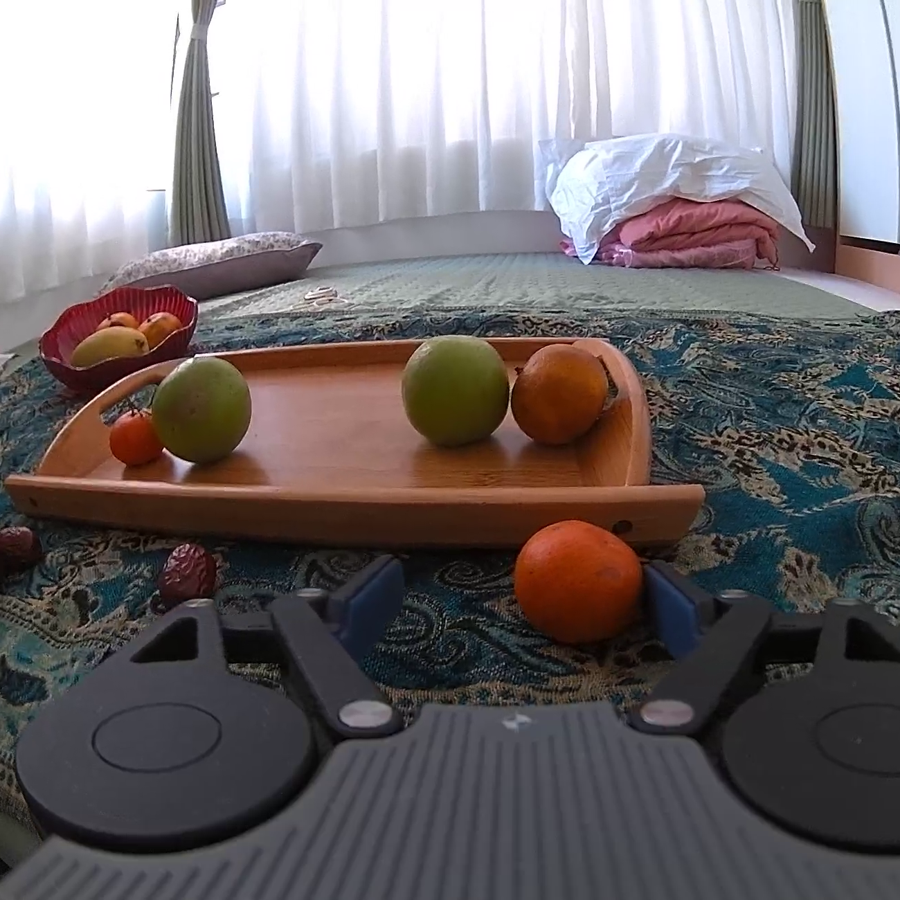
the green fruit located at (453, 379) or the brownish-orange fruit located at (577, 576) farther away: The green fruit.
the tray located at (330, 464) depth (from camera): 25.4 centimetres.
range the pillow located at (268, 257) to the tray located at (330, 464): 126.8 centimetres.
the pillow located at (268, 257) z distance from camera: 124.4 centimetres.
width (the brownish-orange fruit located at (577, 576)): 3.8 centimetres.
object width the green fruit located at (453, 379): 5.5 centimetres.
